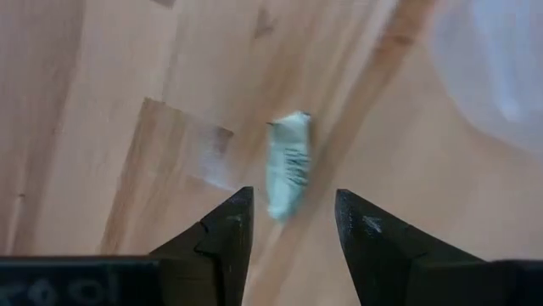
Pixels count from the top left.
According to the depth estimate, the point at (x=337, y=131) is 13.6 centimeters from the camera.
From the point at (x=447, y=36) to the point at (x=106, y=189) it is 17.9 centimeters.
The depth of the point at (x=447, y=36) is 12.6 centimeters.
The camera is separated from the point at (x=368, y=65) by 12.8 centimeters.
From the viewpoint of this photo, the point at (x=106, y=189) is 13.5 centimeters away.
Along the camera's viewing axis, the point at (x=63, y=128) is 12.6 centimeters out.
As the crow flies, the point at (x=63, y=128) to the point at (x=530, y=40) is 22.3 centimeters.
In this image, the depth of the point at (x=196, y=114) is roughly 12.9 centimeters.
